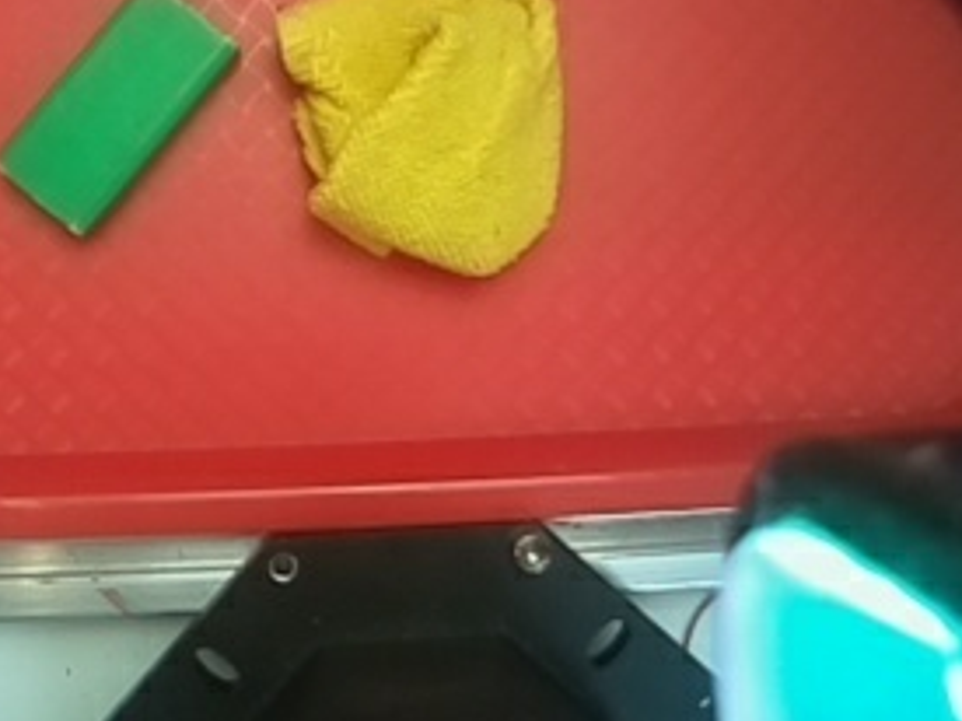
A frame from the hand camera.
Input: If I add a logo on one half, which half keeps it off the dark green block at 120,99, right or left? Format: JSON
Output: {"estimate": "right"}
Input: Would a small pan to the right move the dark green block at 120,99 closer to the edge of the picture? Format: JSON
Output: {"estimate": "yes"}
